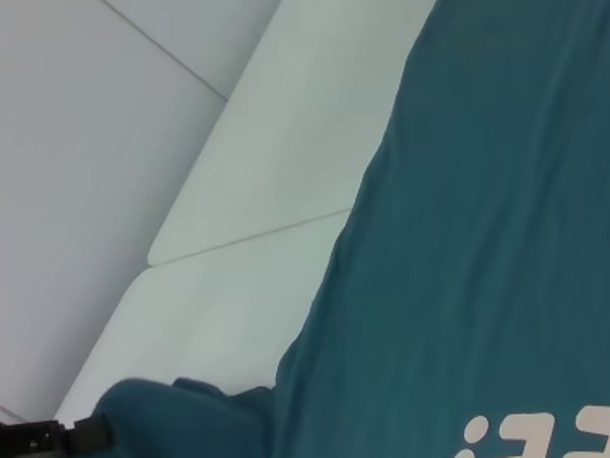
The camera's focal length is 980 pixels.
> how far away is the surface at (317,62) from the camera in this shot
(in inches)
34.6
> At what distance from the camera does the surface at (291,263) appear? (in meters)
0.683
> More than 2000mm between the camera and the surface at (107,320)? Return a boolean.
false
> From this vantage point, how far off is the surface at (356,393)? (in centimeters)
52.7
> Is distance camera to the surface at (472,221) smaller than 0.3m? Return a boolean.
false
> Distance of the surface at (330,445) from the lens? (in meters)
0.515
